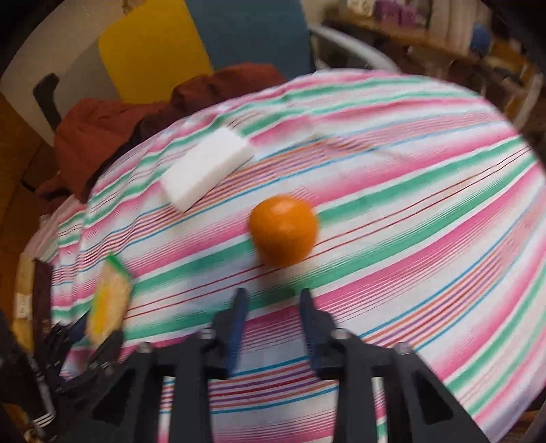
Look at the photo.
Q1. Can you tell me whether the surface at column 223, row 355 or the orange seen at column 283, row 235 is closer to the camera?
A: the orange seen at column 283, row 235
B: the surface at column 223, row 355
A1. B

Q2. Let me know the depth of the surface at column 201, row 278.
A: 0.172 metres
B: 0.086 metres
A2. A

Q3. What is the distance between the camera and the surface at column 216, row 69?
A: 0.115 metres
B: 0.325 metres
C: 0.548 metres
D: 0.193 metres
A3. C

